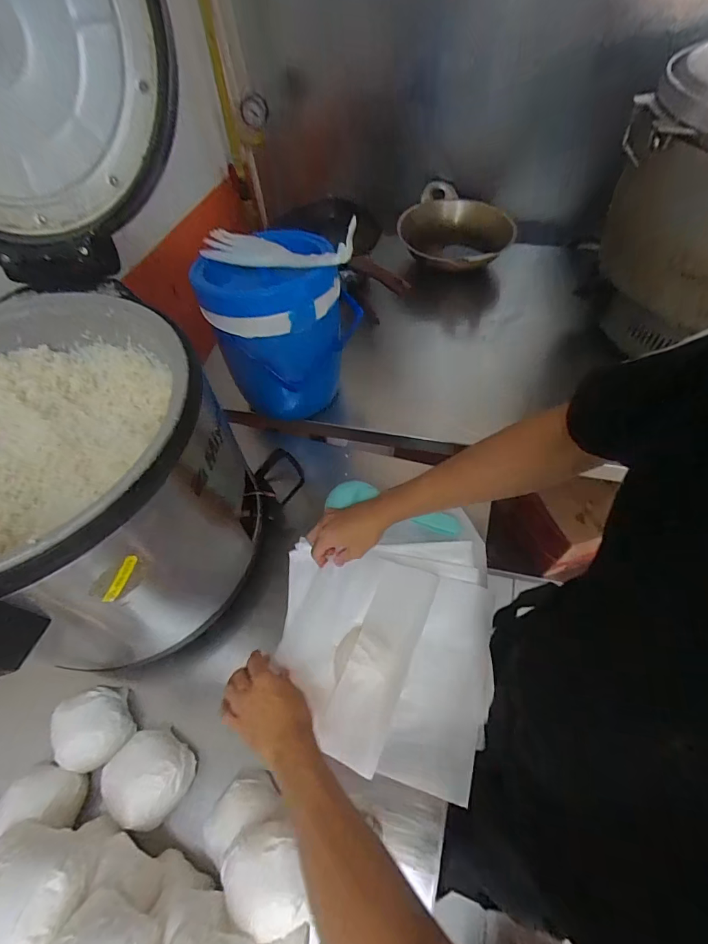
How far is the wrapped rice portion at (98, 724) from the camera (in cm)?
49.7
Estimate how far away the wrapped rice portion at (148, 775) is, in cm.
45.9
